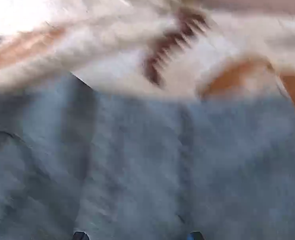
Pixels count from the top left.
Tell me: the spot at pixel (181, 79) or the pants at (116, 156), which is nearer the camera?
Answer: pants at (116, 156)
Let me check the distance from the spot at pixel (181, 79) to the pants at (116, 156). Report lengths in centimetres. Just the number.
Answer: 12.6
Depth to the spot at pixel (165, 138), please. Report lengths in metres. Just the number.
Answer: 0.195
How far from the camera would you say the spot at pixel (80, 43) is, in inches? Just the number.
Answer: 13.8
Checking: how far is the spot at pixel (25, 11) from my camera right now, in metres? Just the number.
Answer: 0.376
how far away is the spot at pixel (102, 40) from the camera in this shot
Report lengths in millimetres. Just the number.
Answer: 347
